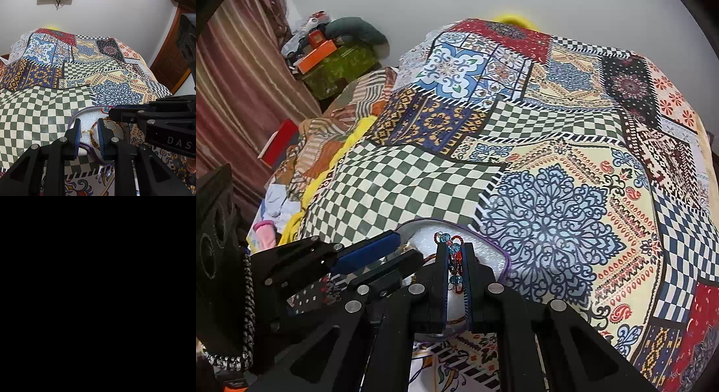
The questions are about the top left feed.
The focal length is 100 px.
Question: How far back from the lens is the beads located at x=105, y=110, in cm? Number only.
Answer: 16.6

Question: How far back from the lens is the spot at x=66, y=169, in cm? Number only.
Answer: 11.1

Question: How far back from the lens is the spot at x=81, y=48, in cm? Number only.
Answer: 46.5

Question: How far back from the lens is the spot at x=125, y=93, in cm? Number only.
Answer: 22.7

Question: How far back from the lens is the spot at x=148, y=69, in cm? Number only.
Answer: 53.0

